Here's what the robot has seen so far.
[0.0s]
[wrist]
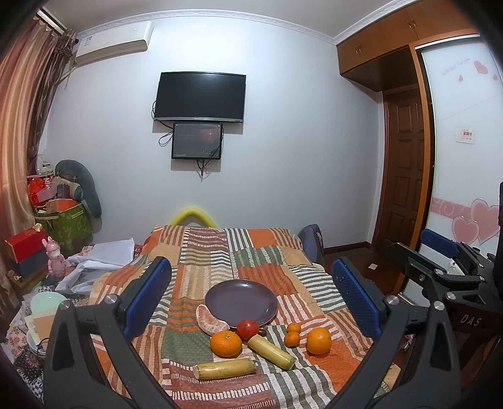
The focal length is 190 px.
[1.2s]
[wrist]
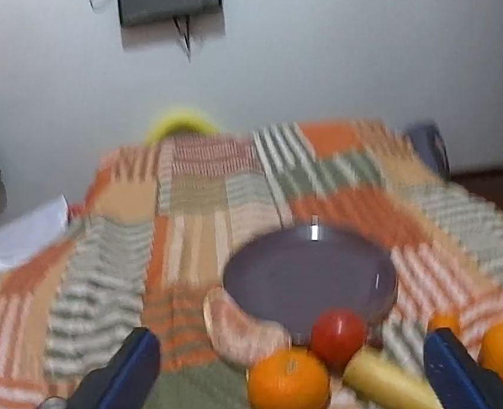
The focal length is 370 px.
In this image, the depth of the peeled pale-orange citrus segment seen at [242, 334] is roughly 0.32 m.
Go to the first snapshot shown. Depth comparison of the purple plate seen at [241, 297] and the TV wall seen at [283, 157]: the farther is the TV wall.
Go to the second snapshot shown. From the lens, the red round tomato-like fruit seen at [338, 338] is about 0.28 m away.
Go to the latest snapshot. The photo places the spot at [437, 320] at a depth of 0.31 m.
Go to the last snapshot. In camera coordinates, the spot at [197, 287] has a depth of 0.41 m.
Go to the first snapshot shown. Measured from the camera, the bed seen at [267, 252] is 0.77 m away.
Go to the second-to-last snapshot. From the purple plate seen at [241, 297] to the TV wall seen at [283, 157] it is 1.39 m.
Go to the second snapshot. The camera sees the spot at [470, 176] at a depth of 1.85 m.
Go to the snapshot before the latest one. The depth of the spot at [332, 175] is 1.85 m.
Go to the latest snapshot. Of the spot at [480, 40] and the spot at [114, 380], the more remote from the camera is the spot at [480, 40].
